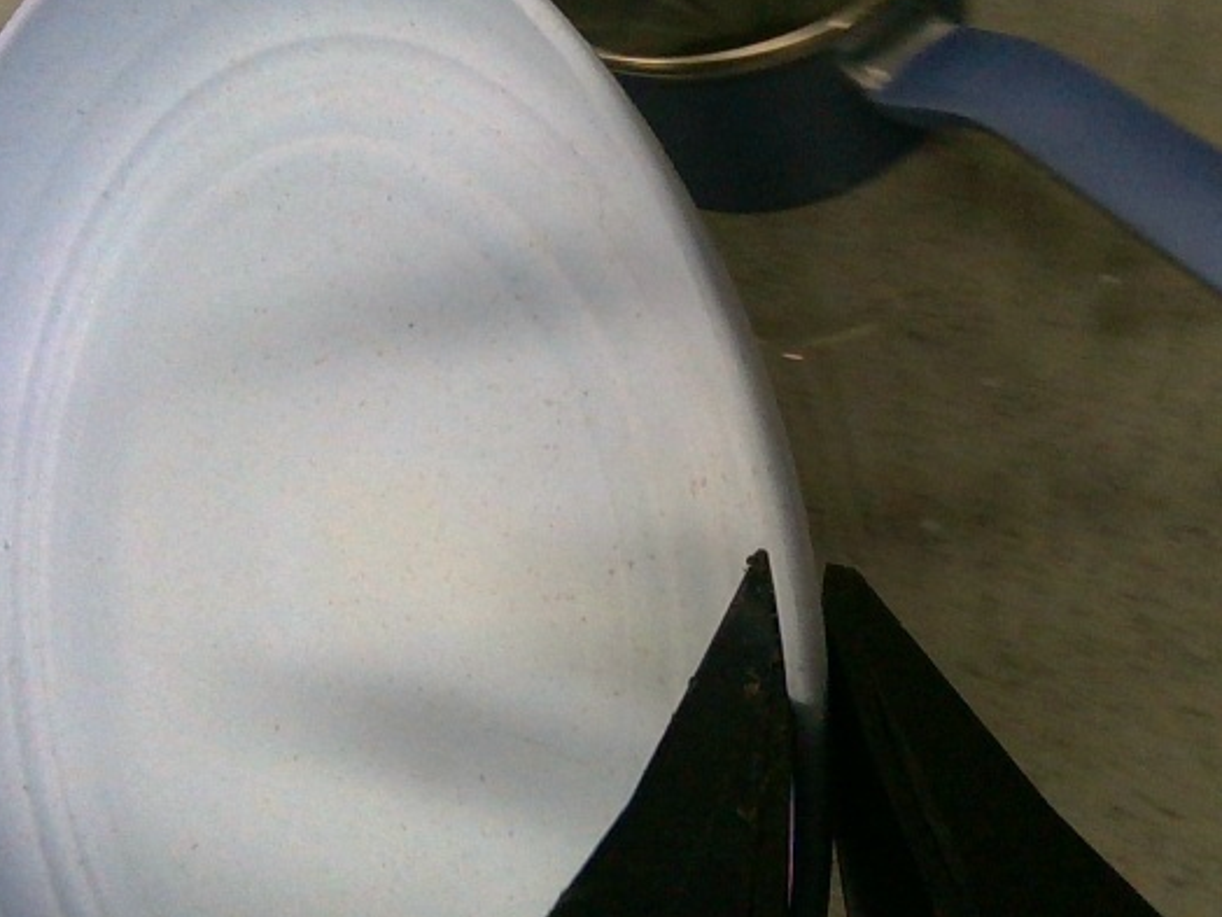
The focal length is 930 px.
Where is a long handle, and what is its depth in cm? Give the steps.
Pixel: (1211, 213)
Edges: (1145, 238), (1201, 141)
Apparent span = sqrt((1201 - 1145)**2 + (238 - 141)**2) = 112 px
Physical span ~ 2.8 cm
Distance from the camera = focal length * physical span / apparent span = 930 * 2.8 / 112 = 23.2 cm
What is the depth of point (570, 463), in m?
0.119
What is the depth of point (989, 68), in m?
0.258
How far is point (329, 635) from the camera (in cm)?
14.5
